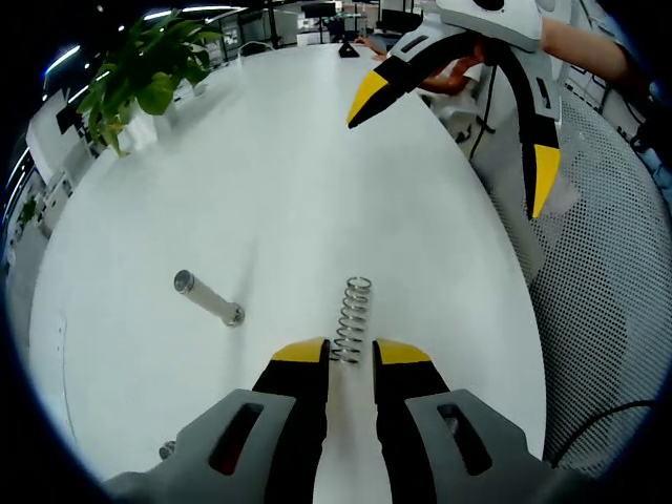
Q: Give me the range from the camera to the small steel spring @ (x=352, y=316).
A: 131 millimetres.
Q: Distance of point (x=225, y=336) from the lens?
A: 123 millimetres.
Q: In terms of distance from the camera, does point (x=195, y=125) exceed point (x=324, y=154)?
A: Yes.
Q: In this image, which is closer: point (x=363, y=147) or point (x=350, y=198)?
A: Point (x=350, y=198).
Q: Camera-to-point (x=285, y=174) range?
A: 206 millimetres.
